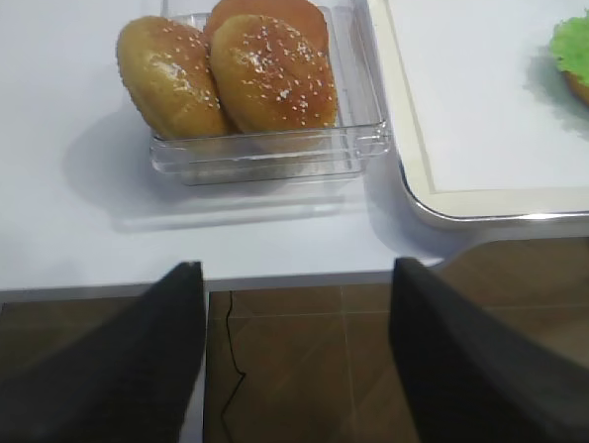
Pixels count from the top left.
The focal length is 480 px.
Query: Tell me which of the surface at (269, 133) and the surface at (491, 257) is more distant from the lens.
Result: surface at (491, 257)
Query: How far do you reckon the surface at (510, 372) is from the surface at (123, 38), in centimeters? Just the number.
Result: 26.5
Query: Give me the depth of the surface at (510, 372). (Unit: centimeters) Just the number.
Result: 7.0
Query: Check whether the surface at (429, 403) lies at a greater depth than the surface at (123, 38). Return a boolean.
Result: False
